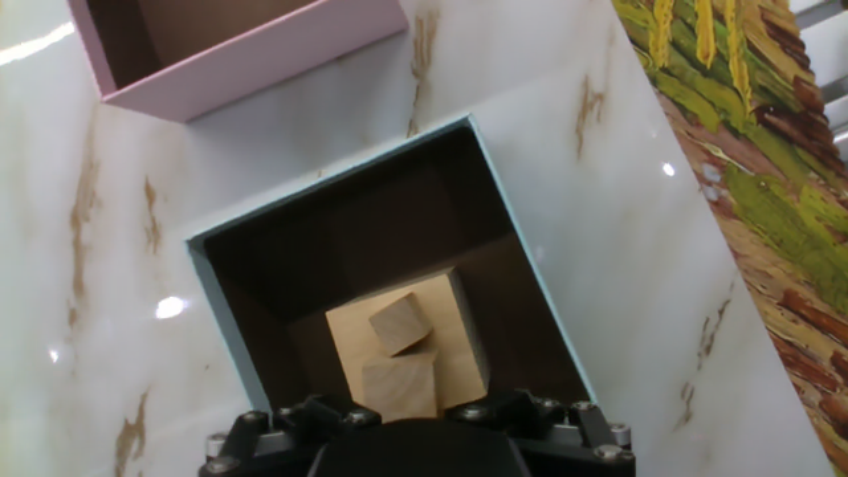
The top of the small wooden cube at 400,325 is 3.0 inches above the table.
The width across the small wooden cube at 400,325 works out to 0.8 inches.
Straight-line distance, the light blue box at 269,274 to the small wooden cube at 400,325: 4.4 inches.
